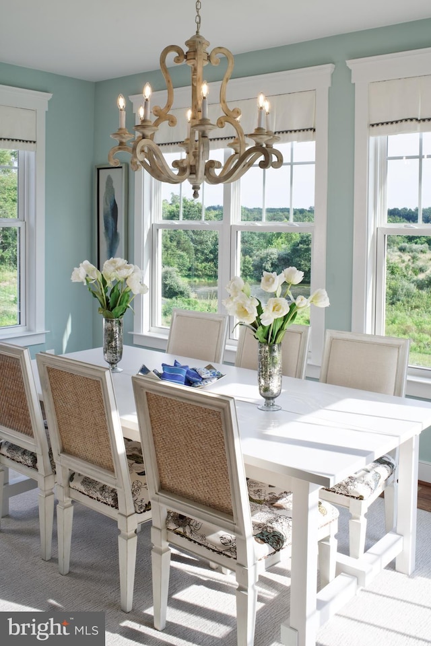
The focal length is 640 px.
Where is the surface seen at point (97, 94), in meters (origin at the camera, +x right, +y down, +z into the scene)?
(-1.00, -1.94, 5.45)

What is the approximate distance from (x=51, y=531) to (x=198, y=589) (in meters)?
0.72

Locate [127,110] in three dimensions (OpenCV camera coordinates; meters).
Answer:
(-0.71, -1.73, 5.21)

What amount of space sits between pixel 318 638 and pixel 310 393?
1034mm

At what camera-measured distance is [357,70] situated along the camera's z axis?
3.94 m

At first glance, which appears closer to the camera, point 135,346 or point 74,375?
point 74,375

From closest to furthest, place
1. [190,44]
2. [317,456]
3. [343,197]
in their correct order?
[317,456]
[190,44]
[343,197]

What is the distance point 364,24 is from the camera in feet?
12.5

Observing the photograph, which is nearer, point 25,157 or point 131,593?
point 131,593

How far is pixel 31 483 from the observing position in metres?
3.26

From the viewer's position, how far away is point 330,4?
11.3 feet

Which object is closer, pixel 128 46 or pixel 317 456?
pixel 317 456

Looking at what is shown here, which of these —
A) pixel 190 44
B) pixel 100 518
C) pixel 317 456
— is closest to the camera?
pixel 317 456

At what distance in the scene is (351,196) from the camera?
407cm

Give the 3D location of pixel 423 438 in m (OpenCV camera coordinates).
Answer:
(1.28, 0.71, 3.92)

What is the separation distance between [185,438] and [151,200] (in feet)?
11.3

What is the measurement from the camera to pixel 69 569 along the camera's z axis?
2814 millimetres

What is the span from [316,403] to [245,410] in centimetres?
34

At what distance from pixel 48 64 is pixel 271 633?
425 cm

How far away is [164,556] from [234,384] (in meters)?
0.98

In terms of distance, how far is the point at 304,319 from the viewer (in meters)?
4.48

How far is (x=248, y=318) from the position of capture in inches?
101

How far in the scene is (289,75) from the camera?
4.21 m
